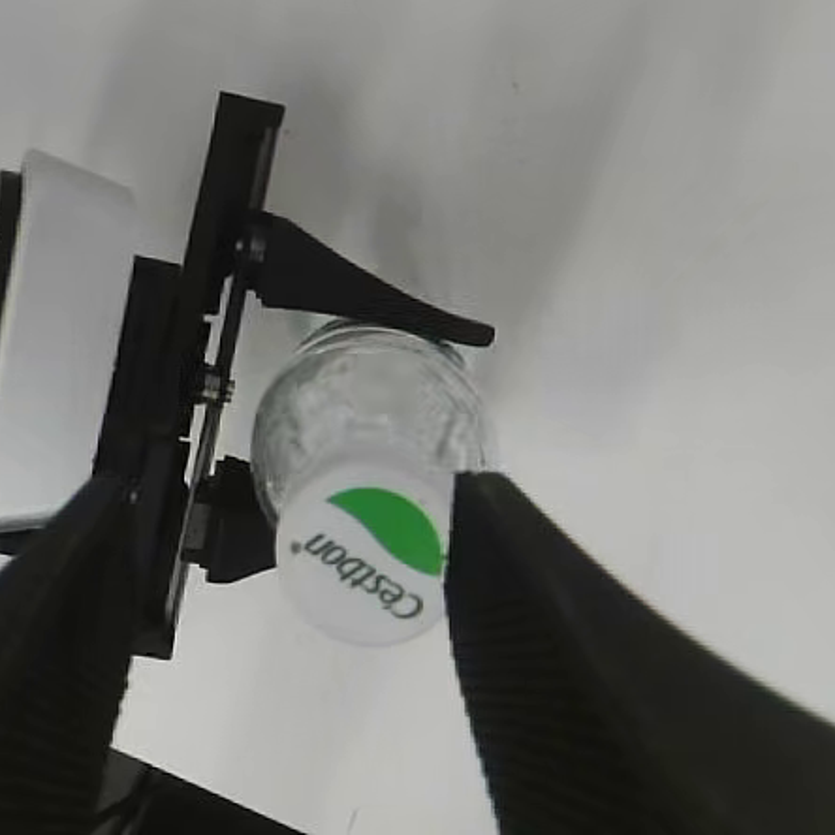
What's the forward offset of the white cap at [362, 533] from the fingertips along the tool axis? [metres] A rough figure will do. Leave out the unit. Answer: 0.03
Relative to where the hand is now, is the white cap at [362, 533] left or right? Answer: right
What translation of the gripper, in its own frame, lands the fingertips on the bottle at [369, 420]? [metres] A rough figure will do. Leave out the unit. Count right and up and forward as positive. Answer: +0.02, -0.03, +0.09
